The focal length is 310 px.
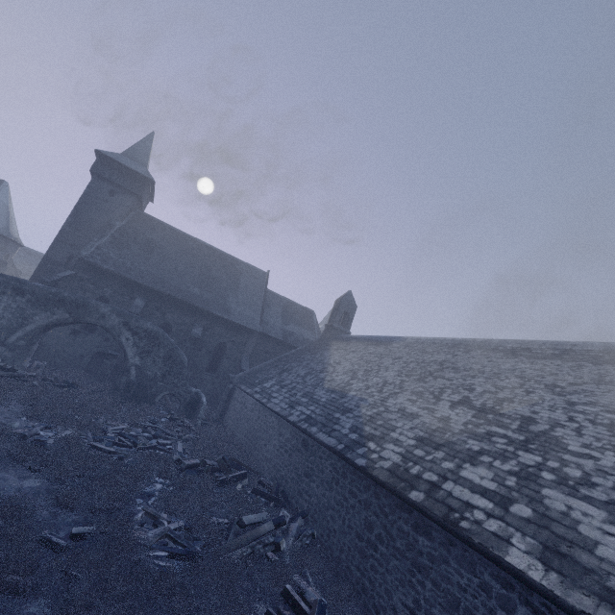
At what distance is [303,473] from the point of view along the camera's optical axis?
1092 centimetres

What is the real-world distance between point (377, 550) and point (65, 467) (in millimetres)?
8276

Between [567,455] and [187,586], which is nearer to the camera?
[187,586]

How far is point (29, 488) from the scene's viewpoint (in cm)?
725

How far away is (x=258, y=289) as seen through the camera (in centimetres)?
2842

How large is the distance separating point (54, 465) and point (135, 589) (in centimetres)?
494

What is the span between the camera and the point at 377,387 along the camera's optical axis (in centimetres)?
1302

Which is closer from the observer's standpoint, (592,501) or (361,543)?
(592,501)

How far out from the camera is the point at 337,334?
25250mm

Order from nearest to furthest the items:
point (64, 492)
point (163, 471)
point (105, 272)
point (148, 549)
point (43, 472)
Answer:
point (148, 549)
point (64, 492)
point (43, 472)
point (163, 471)
point (105, 272)

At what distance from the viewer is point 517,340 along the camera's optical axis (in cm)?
1291

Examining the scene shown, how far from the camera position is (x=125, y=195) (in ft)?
79.4

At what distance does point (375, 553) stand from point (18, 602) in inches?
259

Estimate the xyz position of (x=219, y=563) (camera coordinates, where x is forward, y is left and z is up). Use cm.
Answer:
(650, 186, -542)

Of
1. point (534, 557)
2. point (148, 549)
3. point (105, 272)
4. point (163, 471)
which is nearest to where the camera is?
point (534, 557)

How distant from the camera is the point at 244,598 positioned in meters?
5.57

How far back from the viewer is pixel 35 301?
1616cm

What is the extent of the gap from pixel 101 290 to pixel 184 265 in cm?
619

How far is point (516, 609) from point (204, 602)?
510 centimetres

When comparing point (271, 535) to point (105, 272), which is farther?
point (105, 272)

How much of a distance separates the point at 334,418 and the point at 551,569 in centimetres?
751

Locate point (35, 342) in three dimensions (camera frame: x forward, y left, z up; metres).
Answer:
(16.11, 14.27, -1.84)

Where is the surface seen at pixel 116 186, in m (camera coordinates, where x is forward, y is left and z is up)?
(23.97, 14.87, 9.40)
